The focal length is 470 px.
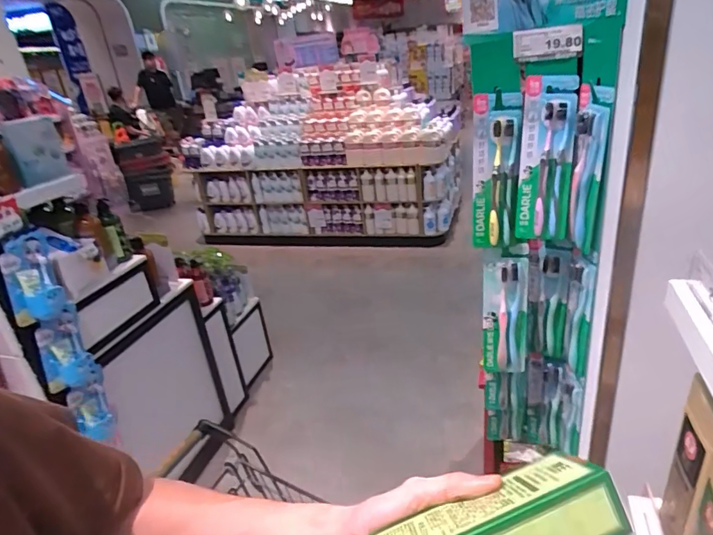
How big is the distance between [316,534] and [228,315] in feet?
5.843

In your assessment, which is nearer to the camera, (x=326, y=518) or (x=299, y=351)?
(x=326, y=518)

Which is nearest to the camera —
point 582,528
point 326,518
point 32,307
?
point 582,528

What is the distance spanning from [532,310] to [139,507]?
619mm

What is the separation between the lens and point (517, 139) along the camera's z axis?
0.659 meters

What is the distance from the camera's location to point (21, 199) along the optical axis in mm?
1279

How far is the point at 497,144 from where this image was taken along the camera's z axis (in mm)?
669

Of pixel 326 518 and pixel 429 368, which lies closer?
pixel 326 518

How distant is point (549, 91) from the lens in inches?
24.66

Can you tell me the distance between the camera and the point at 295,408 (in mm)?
2235

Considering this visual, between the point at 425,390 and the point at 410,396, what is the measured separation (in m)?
0.077

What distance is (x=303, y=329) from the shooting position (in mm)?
2496

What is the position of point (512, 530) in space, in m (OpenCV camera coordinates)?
(0.093, 0.155, 0.272)

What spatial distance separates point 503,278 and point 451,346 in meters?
1.681

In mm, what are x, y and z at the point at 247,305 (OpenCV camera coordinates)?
(-498, 173, 2219)

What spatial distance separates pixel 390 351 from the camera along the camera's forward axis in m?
2.427

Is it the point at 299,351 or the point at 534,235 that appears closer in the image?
the point at 534,235

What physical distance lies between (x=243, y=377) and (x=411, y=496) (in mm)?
2025

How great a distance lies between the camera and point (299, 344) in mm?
2458

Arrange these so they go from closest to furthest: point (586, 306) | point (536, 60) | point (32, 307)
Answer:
point (536, 60) → point (586, 306) → point (32, 307)

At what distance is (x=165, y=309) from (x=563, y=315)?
135.3 cm

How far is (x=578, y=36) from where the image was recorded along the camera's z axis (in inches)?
23.43

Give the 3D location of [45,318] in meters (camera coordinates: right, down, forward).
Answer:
(-0.773, 0.128, 1.241)
